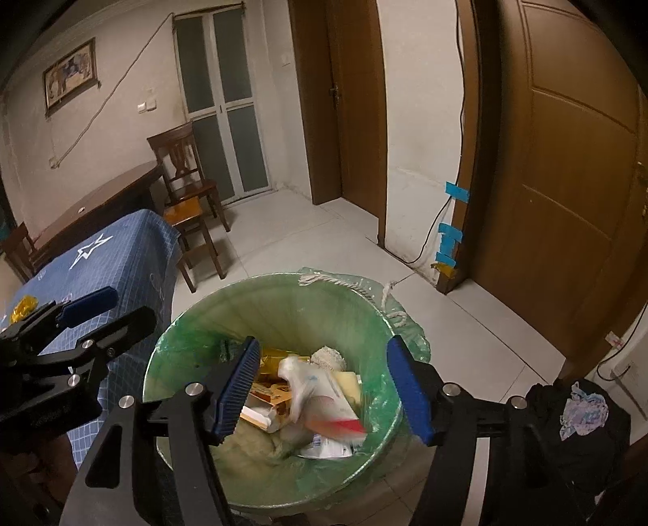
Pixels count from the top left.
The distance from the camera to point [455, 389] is 0.069 m.
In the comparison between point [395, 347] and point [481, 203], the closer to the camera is point [395, 347].
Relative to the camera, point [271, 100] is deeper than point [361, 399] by 1.694 m.
